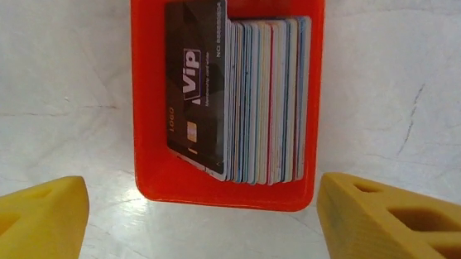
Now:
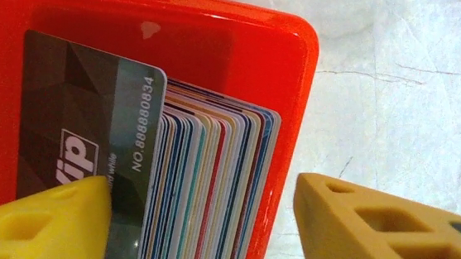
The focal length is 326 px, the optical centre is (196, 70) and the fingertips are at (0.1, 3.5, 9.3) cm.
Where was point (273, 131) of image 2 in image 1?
[306, 28]
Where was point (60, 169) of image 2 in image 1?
[184, 73]
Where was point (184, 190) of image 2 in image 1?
[254, 68]
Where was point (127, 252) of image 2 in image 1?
[219, 109]
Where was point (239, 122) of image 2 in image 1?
[282, 23]
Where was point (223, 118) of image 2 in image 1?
[272, 23]
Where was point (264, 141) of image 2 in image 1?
[301, 35]
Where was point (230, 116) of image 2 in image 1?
[277, 21]
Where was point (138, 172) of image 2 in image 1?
[219, 57]
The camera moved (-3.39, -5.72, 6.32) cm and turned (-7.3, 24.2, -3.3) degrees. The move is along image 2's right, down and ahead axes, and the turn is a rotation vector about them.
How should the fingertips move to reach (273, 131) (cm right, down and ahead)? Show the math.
Match in image 1: (306, 28)
Lens distortion: small
Without the rotation = (306, 28) rotated by (7.3, -24.2, 3.3) degrees = (168, -10)
Parallax in y = -10 - 131 = -141 px
Pixels from centre = -10 - 70 = -80 px
Depth = (focal length * move down - pixels from centre * move ahead) / parallax = (326 * (-5.72) - (-80) * 6.32) / (-141) = (-1864.72 - (-505.6)) / (-141) = -1359.12 / (-141) = 9.6 cm
Right of the camera = (x - centre x) * depth / focal length = (273 - 196) * 9.6 / 326 = 2.3 cm
Down from the camera = (y - centre y) * depth / focal length = (131 - 70) * 9.6 / 326 = 1.8 cm
From the fingertips = (right, down, depth) - fingertips = (2.3, 1.8, 9.6) - (0.1, 3.5, 9.3) = (2.2, -1.7, 0.3) cm
Between the fingers? maybe
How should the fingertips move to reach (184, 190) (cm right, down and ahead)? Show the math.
Match in image 1: (254, 68)
Lens distortion: small
Without the rotation = (254, 68) rotated by (7.3, -24.2, 3.3) degrees = (115, 25)
Parallax in y = 25 - 190 = -165 px
Pixels from centre = 25 - 70 = -45 px
Depth = (focal length * move down - pixels from centre * move ahead) / parallax = (326 * (-5.72) - (-45) * 6.32) / (-165) = (-1864.72 - (-284.4)) / (-165) = -1580.32 / (-165) = 9.6 cm
Right of the camera = (x - centre x) * depth / focal length = (184 - 196) * 9.6 / 326 = -0.4 cm
Down from the camera = (y - centre y) * depth / focal length = (190 - 70) * 9.6 / 326 = 3.5 cm
From the fingertips = (right, down, depth) - fingertips = (-0.4, 3.5, 9.6) - (0.1, 3.5, 9.3) = (-0.5, 0.0, 0.3) cm
Between the fingers? yes
